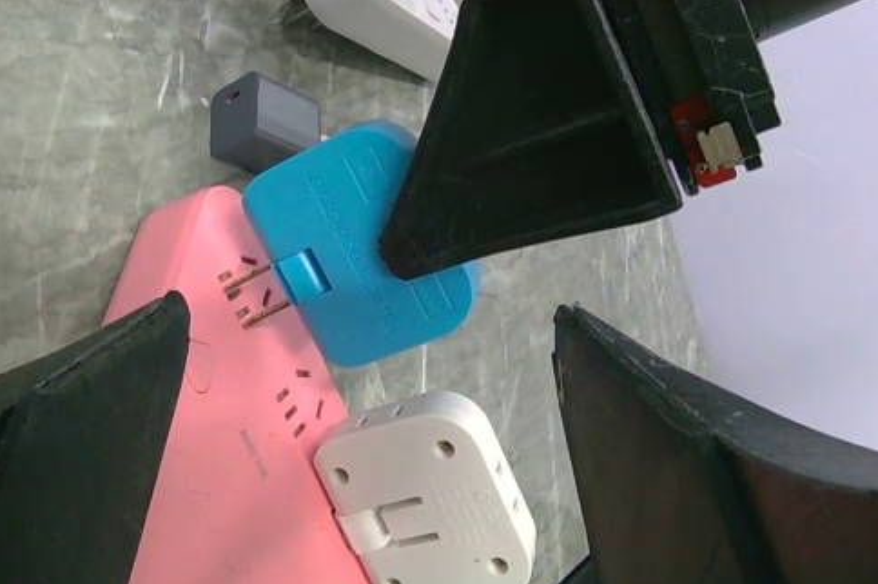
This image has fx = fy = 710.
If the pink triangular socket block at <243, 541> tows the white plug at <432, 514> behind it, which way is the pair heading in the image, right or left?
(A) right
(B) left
B

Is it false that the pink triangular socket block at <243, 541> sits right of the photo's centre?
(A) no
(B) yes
B

